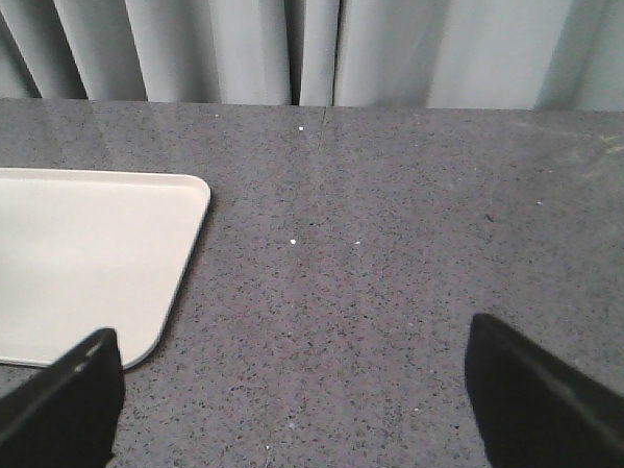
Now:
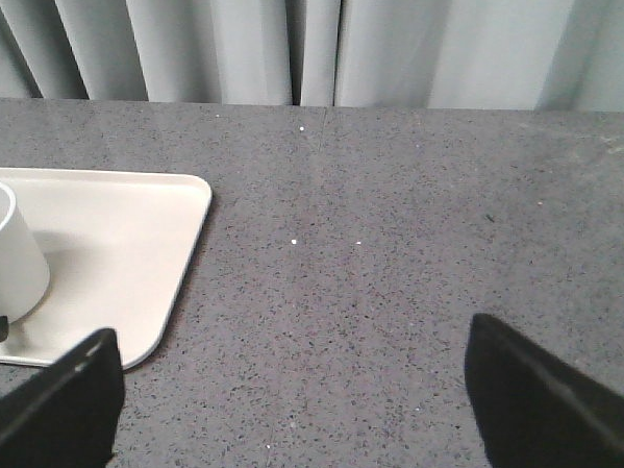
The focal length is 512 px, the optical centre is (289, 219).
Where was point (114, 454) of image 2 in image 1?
[112, 455]
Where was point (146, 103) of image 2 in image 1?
[145, 103]
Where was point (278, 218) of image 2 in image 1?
[277, 218]
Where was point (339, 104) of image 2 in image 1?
[338, 104]
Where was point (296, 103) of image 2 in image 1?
[295, 103]
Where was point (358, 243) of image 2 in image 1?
[358, 243]
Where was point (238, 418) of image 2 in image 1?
[236, 418]
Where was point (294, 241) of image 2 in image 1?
[293, 241]
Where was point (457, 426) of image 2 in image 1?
[457, 426]
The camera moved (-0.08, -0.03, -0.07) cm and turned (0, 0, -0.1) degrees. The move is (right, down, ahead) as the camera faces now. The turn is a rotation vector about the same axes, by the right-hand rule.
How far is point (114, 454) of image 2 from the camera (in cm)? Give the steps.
Same point in image 1: (112, 455)
Lens distortion: small
Corrected for the turn = (112, 455) rotated by (0, 0, 0.1) degrees = (112, 455)
Parallax in x = 112 - 114 = -2 px, too small to triangulate
Depth by eye: about 33.1 cm
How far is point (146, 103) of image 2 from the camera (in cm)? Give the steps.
Same point in image 1: (145, 103)
Lens distortion: small
Corrected for the turn = (145, 103) rotated by (0, 0, 0.1) degrees = (145, 103)
Parallax in x = 145 - 146 = -1 px, too small to triangulate
Depth by eye: about 65.3 cm
